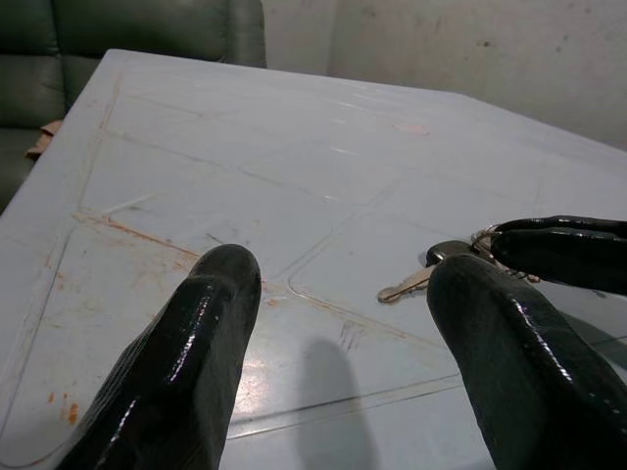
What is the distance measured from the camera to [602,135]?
83.8 centimetres

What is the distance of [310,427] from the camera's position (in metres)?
0.130

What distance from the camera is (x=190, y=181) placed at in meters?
0.283

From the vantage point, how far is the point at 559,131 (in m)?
0.759

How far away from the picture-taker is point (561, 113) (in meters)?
0.876

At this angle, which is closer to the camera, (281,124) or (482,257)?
(482,257)

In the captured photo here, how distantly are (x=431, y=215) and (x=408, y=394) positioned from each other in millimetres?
167

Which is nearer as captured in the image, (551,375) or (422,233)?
(551,375)

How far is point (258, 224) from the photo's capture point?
0.796ft

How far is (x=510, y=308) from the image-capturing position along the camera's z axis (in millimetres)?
71

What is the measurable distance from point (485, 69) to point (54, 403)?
1108mm

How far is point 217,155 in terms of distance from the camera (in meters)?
0.337

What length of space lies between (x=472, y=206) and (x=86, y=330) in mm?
274

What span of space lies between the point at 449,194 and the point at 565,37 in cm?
78.7

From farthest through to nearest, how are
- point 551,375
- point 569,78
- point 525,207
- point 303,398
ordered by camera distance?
point 569,78 → point 525,207 → point 303,398 → point 551,375

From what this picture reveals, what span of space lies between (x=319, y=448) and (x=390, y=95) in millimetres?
736

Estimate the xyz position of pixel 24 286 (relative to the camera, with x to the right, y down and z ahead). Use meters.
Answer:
(-0.121, 0.022, 0.166)

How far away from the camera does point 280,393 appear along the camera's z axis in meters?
0.139

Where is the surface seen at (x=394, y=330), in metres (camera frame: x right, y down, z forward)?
(0.034, 0.043, 0.177)

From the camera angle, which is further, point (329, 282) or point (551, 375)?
point (329, 282)

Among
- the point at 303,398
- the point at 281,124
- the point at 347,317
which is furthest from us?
the point at 281,124

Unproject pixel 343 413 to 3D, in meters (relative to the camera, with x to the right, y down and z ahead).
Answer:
(0.009, 0.061, 0.136)

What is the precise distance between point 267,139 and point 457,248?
0.230m
